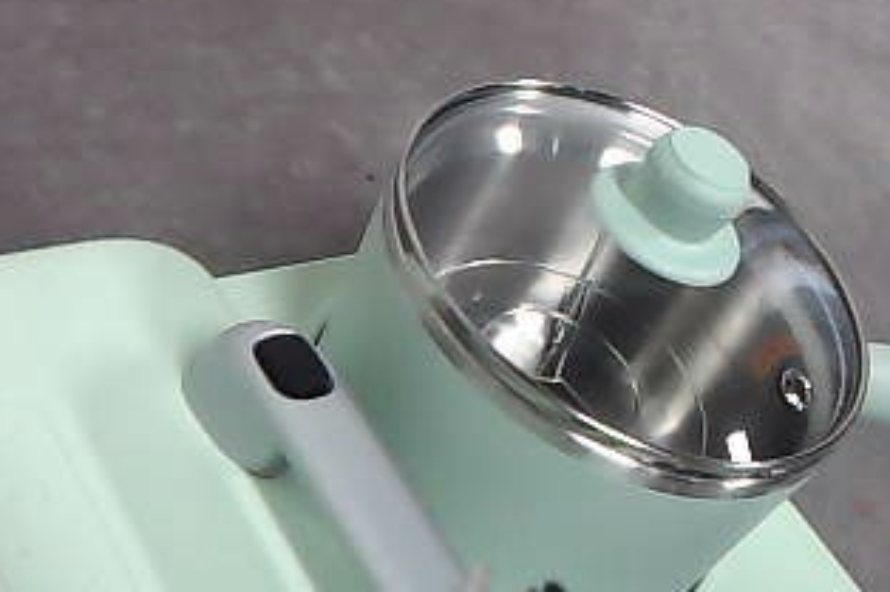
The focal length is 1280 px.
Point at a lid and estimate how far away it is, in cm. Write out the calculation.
Position in the image: (599, 262)
Opposite edges: (428, 120), (828, 446)
Span in pixels = √((828 - 428)² + (446 - 120)²) = 516 px
Physical span ≈ 15.0 cm
Distance from the camera = focal length · physical span / span in pixels = 1280 · 15.0 / 516 = 37.2 cm
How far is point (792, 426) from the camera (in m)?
0.375
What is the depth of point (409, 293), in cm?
34.8
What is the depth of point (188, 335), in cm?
36.9
